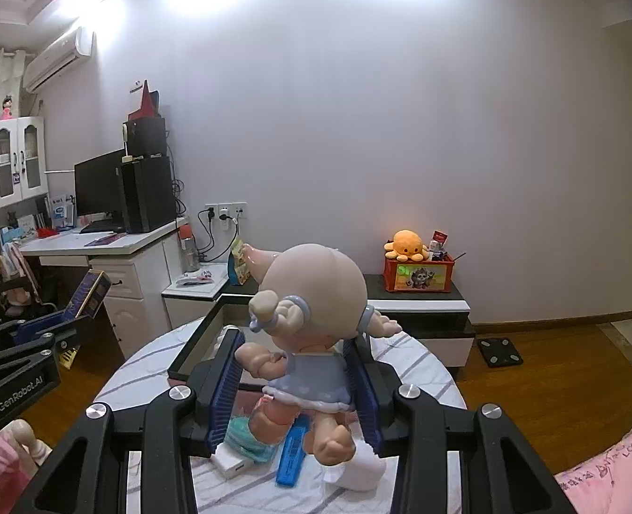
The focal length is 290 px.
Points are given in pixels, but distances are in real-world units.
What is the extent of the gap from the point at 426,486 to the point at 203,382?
0.070 metres

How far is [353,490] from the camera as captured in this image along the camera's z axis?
231 millimetres

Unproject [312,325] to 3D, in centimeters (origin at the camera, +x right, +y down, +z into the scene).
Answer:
(-0.1, 2.0, 8.5)

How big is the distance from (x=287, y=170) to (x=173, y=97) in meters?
0.798

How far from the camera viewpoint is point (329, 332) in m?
0.088

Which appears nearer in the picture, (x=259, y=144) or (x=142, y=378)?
(x=142, y=378)

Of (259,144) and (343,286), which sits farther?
(259,144)

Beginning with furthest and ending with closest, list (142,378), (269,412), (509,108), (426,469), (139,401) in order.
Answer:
(509,108) > (142,378) > (139,401) > (269,412) > (426,469)

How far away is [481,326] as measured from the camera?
5.118 feet

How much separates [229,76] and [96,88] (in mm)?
1057

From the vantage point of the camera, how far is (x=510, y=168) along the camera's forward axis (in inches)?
49.61

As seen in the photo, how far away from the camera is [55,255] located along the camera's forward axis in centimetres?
108.8

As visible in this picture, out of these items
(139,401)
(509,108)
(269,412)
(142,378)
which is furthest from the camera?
(509,108)

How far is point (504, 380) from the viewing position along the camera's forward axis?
117.2cm

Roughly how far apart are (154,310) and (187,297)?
18.0cm

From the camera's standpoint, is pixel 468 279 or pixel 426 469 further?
pixel 468 279

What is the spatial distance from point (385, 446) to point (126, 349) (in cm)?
163.6

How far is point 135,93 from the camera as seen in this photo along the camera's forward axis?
1088mm

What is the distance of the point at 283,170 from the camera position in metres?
1.401

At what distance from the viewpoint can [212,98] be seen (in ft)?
4.255

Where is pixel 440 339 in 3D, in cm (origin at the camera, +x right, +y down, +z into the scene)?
(56.6, 36.6, 119.1)

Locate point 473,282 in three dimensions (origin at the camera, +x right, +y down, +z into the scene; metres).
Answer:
(0.914, 0.141, 1.493)

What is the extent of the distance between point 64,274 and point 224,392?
2846 mm
